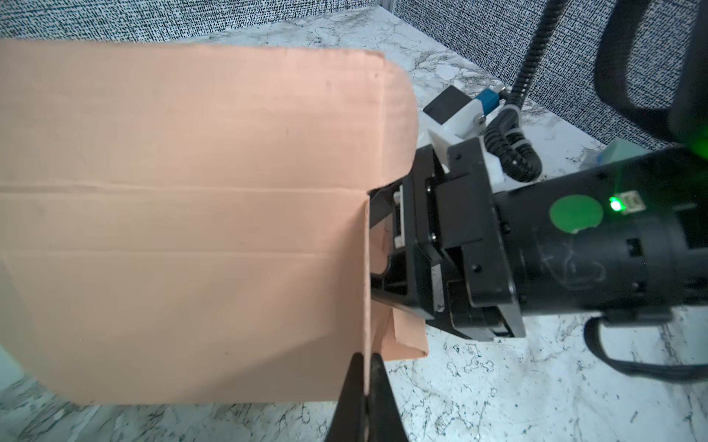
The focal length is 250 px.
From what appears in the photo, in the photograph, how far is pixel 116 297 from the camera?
0.335 ft

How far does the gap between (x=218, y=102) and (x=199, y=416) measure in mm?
170

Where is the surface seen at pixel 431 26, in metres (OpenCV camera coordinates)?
(0.154, -0.413, 0.548)

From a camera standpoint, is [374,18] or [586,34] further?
[374,18]

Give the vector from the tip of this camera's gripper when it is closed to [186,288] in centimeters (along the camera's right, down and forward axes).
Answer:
(-7.0, -2.7, 0.3)

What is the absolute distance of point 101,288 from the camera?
0.324 feet

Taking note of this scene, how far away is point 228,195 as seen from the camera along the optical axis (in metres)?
0.078

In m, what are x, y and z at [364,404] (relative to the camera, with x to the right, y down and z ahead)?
(0.001, 0.047, 0.069)

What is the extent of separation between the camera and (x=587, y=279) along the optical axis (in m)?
0.081

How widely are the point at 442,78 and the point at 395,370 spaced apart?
41.7 cm

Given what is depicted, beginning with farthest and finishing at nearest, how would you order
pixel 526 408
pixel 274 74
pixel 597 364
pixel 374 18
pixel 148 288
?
pixel 374 18, pixel 597 364, pixel 526 408, pixel 148 288, pixel 274 74

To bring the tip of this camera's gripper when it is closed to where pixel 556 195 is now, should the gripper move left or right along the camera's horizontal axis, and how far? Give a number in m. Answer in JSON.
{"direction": "right", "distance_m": 0.067}

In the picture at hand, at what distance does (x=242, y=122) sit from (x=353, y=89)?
0.033 meters

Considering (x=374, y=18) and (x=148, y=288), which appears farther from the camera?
(x=374, y=18)

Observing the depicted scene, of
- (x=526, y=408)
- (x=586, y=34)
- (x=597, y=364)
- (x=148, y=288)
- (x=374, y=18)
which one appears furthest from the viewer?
(x=374, y=18)

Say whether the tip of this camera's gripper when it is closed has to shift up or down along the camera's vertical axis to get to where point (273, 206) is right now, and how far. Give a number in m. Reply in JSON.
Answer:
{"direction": "up", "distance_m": 0.056}

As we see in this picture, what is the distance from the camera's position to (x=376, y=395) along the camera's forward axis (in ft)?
0.234

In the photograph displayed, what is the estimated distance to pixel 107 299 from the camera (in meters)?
0.103

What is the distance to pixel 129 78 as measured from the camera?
6.7cm

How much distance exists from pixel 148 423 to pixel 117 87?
0.564 ft

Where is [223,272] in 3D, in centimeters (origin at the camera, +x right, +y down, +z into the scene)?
(-5.2, 1.7, 9.3)

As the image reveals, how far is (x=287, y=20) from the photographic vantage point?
448 mm

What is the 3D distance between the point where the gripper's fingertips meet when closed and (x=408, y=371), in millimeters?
100

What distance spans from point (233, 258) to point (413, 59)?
1.526ft

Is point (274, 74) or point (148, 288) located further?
point (148, 288)

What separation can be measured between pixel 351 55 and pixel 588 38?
53.7 cm

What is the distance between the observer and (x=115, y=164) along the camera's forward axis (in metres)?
0.075
